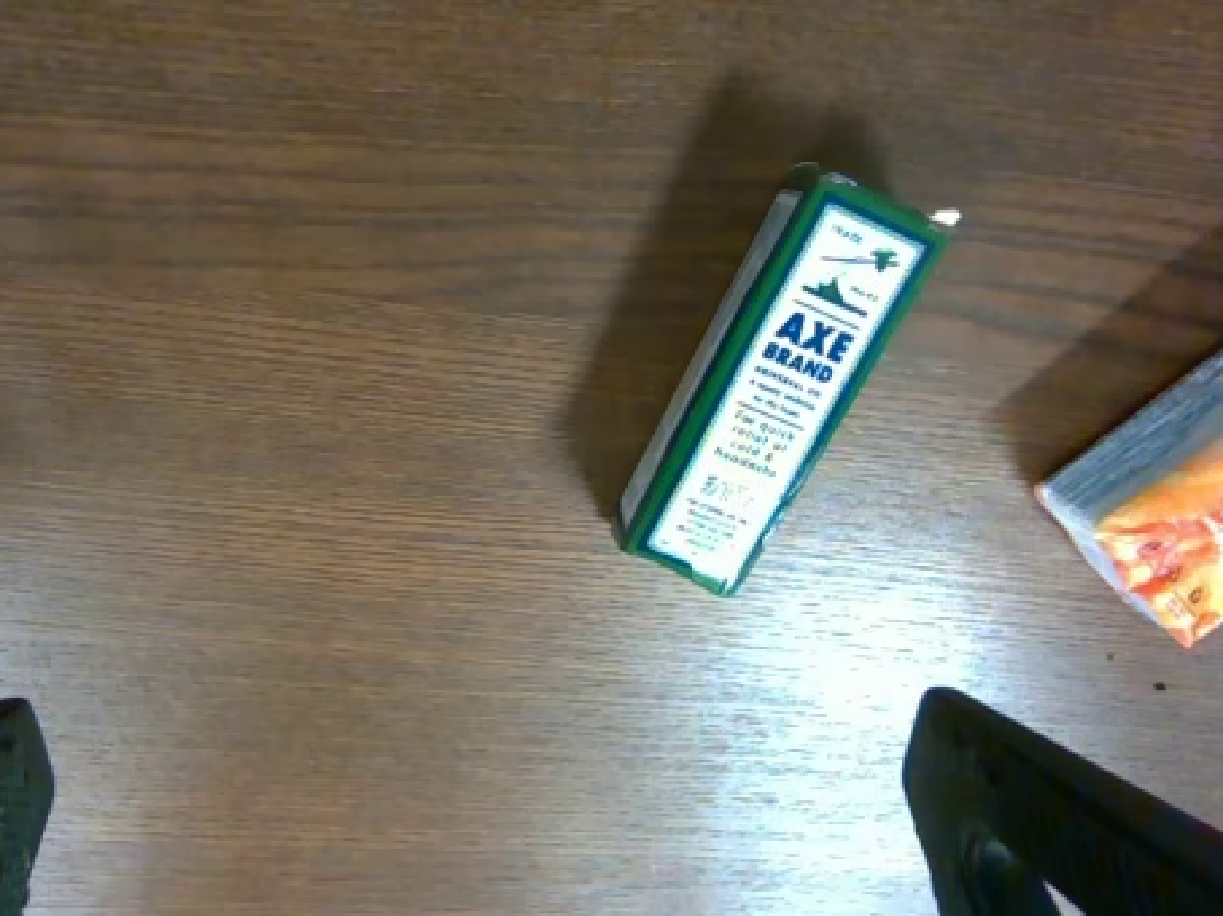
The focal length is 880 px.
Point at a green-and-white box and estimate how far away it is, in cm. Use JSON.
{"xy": [844, 251], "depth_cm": 17.9}
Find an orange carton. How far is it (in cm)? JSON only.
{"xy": [1197, 502], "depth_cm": 20.0}
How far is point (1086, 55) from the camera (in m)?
0.192
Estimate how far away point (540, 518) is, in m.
0.227
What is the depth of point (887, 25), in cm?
18.8
